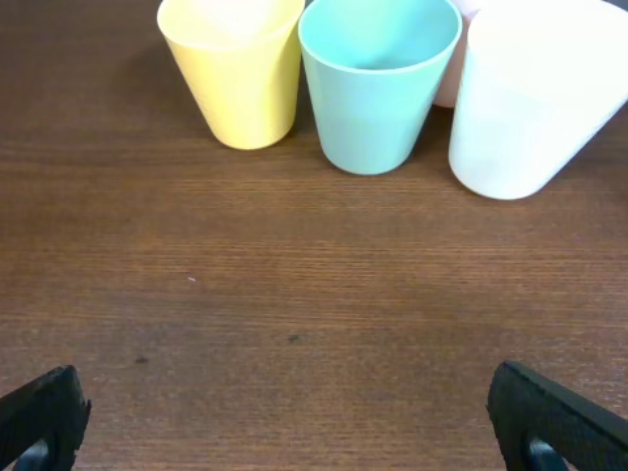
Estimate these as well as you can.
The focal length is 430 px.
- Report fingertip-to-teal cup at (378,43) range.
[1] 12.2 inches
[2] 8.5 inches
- 2
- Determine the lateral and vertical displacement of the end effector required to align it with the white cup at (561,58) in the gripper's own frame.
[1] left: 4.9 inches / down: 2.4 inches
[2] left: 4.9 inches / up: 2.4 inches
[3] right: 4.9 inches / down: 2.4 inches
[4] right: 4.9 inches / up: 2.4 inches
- 4
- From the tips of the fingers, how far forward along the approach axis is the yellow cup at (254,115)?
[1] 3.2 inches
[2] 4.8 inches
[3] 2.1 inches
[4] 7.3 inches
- 4
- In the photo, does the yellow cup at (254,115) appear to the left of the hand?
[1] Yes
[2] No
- 1
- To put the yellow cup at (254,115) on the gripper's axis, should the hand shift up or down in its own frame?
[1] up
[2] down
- 1
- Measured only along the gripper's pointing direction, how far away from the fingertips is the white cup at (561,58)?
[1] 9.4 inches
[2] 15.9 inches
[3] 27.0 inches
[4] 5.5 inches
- 4
